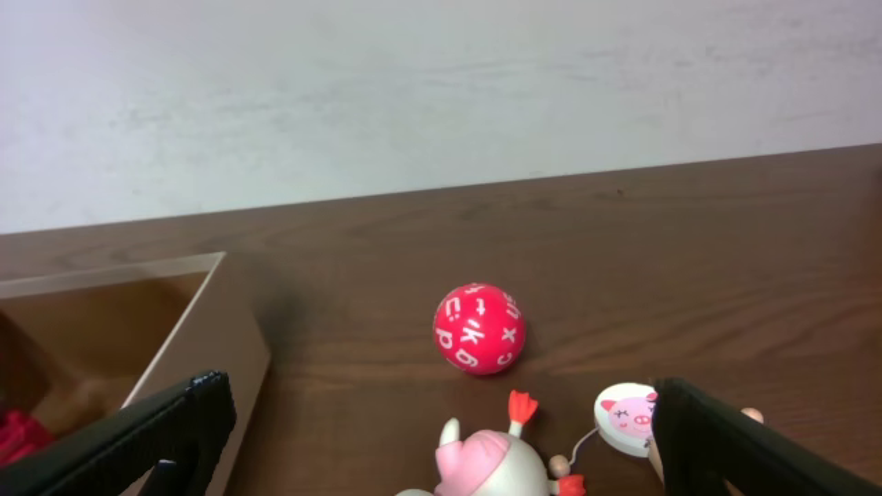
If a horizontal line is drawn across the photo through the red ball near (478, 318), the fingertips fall below it.
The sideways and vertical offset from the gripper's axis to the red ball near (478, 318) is 1.0 in to the right and 3.5 in down.
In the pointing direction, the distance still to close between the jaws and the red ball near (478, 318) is 6.6 in.
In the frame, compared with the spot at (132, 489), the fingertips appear higher.
